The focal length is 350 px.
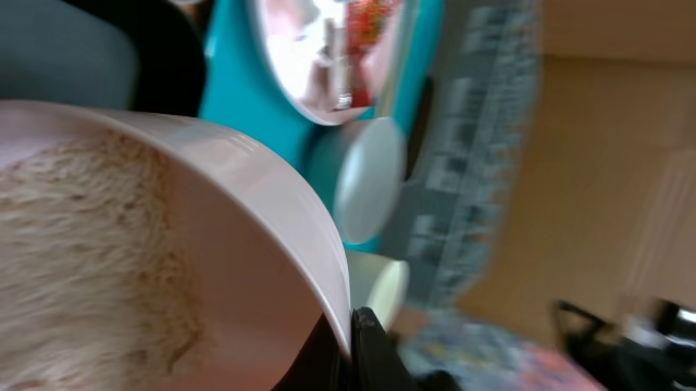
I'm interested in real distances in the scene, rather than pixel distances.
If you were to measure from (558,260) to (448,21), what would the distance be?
756 mm

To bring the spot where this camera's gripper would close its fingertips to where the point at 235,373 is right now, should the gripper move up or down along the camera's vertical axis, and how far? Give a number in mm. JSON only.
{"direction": "down", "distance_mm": 34}

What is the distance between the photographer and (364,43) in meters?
0.290

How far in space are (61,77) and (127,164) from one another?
0.240 feet

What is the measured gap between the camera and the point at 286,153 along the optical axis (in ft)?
0.939

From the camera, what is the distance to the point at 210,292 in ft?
0.444

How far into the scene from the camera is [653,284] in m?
0.852

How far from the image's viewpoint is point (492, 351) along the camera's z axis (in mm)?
1017

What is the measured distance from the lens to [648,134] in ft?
2.824

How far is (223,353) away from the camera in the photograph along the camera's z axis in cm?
13.6

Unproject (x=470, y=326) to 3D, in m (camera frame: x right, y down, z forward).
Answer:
(0.359, 0.386, 1.048)

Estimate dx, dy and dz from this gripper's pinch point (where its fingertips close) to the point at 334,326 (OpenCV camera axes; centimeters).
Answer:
(-0.2, -0.8, -2.5)

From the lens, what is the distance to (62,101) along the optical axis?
5.93 inches

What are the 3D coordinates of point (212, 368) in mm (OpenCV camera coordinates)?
(-53, 66, 135)

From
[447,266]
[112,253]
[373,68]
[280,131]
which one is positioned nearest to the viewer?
[112,253]

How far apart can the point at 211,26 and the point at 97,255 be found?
13.2 cm

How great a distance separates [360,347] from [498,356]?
1.118 metres

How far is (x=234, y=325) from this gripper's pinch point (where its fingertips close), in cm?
6.2

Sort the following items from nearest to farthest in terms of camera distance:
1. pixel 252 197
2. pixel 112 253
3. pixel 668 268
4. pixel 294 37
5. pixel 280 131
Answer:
1. pixel 252 197
2. pixel 112 253
3. pixel 294 37
4. pixel 280 131
5. pixel 668 268

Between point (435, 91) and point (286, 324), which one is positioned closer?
point (286, 324)

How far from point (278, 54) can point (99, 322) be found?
184 millimetres

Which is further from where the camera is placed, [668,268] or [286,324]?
[668,268]

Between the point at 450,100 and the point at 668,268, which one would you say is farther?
the point at 668,268

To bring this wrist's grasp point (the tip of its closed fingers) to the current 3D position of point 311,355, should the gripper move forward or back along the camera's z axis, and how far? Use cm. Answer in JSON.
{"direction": "back", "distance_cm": 3.0}

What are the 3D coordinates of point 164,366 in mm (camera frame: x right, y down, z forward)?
(-70, 64, 132)

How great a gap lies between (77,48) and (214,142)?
0.386 ft

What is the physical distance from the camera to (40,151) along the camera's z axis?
10.1 cm
